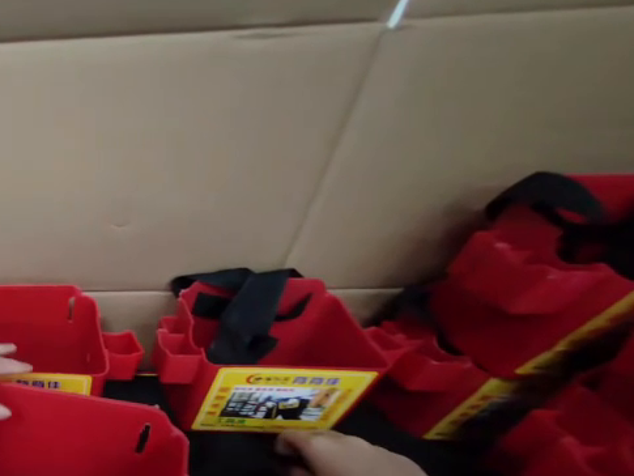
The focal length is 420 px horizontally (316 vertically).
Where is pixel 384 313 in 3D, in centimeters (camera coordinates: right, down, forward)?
(6.6, 10.0, 54.6)

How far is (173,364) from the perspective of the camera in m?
0.361

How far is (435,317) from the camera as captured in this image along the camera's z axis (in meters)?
0.515

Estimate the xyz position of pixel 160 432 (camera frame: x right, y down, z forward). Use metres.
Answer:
(-0.062, 0.138, 0.224)

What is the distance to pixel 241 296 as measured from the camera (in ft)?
1.431

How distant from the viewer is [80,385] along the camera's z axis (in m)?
0.293

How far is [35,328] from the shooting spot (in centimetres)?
34.7

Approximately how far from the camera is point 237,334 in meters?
0.425

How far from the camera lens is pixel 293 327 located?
508 millimetres

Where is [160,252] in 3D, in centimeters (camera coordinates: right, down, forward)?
(-11.7, 0.8, 41.9)

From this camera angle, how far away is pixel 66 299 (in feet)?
1.174

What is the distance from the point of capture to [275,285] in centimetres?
45.5
